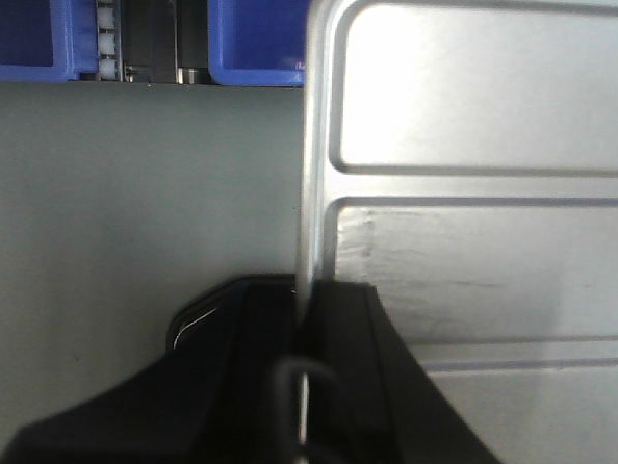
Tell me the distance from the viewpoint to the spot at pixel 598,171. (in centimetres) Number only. 13
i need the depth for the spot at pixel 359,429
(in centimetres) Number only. 7
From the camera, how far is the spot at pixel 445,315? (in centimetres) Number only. 14
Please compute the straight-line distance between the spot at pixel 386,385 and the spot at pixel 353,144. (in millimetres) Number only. 61
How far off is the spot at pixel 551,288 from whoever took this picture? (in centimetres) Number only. 14
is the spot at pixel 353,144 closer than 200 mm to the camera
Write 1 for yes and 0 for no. 1
